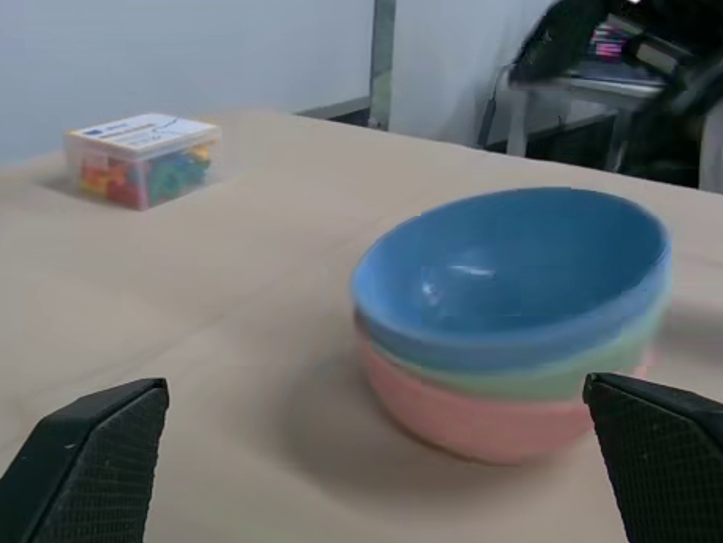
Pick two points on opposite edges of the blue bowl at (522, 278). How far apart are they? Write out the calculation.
True span ≈ 12.8 cm
Endpoints: (354, 299), (669, 260)
Apparent span = √((669 - 354)² + (299 - 260)²) = 317 px
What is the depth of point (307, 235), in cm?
51.1
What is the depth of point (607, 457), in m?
0.10
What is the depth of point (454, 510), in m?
0.26
